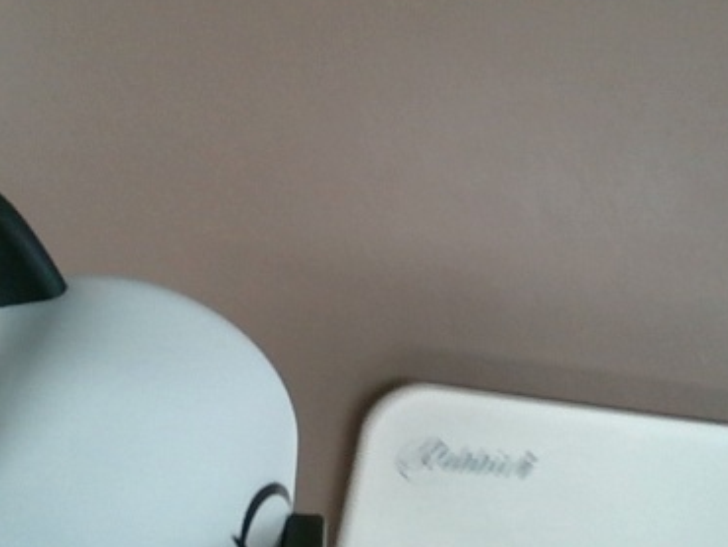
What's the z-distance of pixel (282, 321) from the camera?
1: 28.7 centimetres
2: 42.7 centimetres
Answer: 2
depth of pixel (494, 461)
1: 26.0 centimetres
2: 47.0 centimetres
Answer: 2
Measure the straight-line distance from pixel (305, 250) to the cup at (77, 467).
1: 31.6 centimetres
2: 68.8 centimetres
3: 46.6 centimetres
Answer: 1
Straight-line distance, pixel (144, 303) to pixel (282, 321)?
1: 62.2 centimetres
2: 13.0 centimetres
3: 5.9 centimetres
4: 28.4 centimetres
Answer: 4
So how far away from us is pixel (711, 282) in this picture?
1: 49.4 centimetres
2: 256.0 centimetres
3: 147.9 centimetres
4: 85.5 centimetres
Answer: 1
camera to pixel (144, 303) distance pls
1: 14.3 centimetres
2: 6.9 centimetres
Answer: 1
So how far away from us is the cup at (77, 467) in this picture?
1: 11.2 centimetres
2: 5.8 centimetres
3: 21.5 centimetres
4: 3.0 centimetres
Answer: 1
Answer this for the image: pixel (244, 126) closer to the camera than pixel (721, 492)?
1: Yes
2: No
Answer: 1
